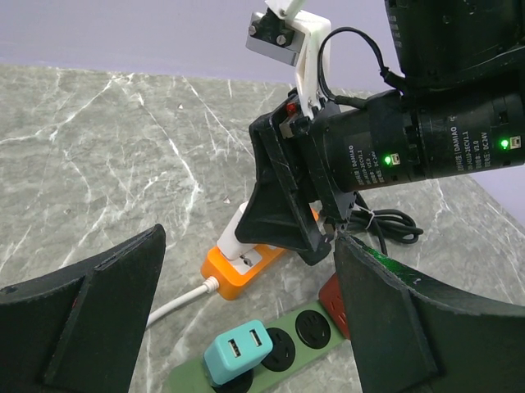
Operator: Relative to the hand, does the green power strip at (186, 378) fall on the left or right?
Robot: left
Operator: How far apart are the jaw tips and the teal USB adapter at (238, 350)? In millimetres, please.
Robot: approx. 115 millimetres
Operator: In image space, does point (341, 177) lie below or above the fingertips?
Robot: above
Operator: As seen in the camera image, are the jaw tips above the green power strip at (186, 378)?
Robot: yes
